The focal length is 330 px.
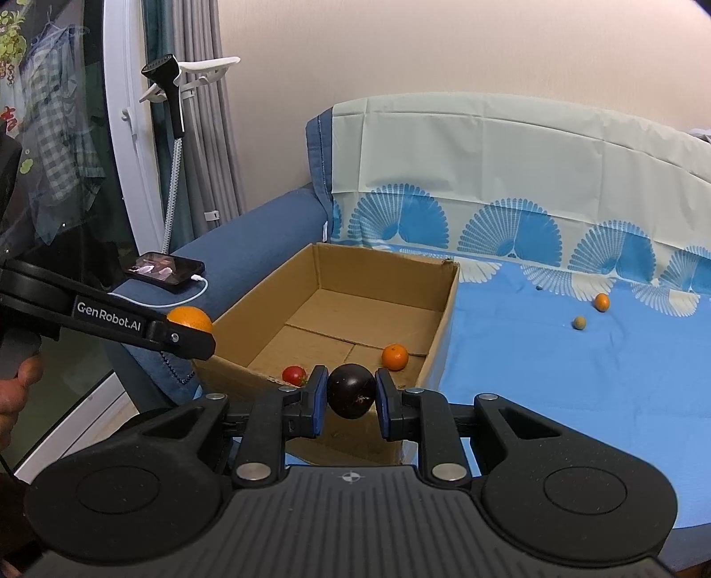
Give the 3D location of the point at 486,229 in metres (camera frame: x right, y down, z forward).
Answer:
(0.327, -0.168, 0.758)

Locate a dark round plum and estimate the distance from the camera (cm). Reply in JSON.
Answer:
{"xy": [351, 390], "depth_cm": 12.2}

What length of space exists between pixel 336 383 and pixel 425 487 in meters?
0.074

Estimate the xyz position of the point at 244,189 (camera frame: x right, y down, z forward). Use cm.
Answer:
(-42.3, -42.3, 120.7)

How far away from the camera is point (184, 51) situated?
0.785 m

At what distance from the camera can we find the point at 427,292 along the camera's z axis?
57.7 centimetres

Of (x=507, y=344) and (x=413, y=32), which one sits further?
(x=413, y=32)

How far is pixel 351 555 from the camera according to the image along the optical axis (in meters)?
0.037

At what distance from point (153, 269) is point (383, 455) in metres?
0.450

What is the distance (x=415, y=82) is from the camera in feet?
2.609

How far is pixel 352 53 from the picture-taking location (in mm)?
808

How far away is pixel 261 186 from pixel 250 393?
1.001 meters

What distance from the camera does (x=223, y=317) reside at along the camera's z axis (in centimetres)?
43.0

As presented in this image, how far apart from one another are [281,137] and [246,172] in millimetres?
217

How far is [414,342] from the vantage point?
1.706ft

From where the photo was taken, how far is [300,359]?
501mm

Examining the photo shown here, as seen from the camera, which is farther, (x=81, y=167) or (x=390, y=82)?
(x=81, y=167)

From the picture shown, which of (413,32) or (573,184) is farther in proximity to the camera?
(413,32)
